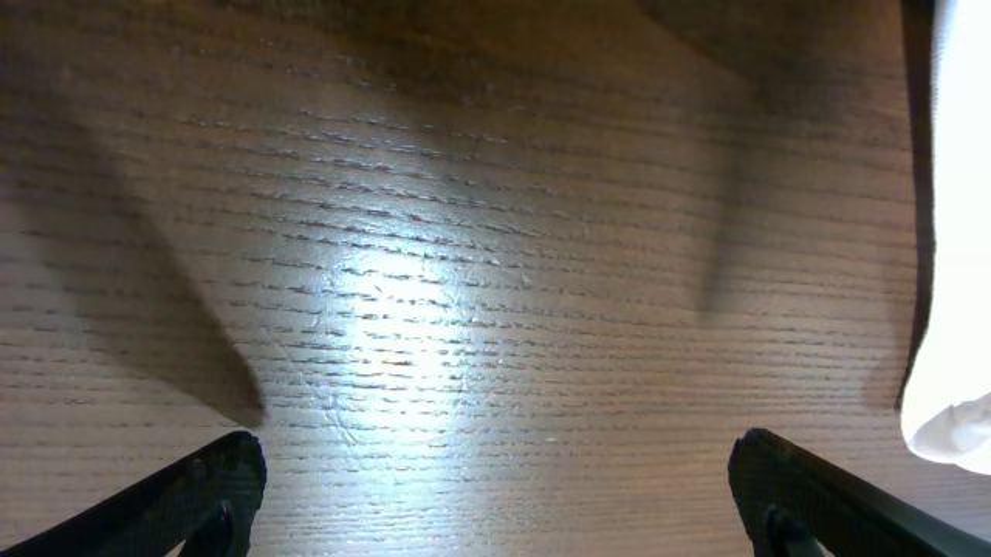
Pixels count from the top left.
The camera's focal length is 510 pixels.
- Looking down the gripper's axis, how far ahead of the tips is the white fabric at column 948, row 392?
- Still 4.9 cm.
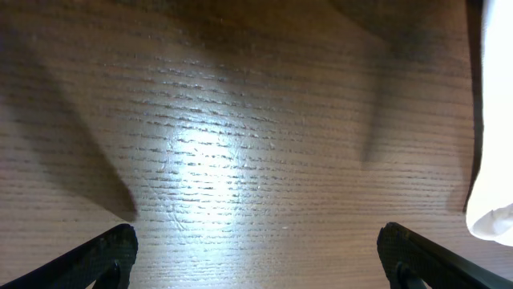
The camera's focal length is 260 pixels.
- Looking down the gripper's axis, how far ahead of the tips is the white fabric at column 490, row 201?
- Still 4.8 cm.
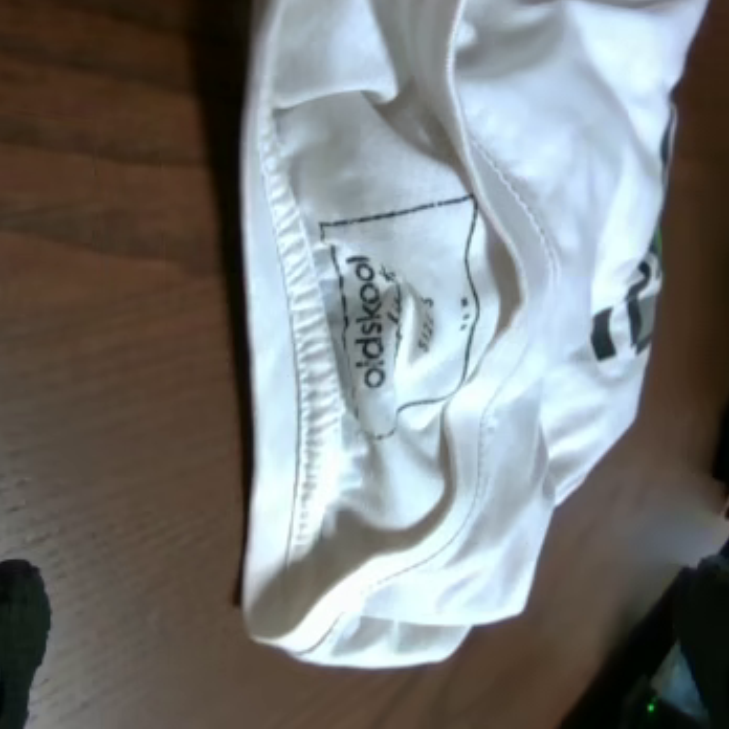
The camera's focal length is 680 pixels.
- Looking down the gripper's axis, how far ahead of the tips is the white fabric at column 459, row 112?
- Still 8.5 cm.
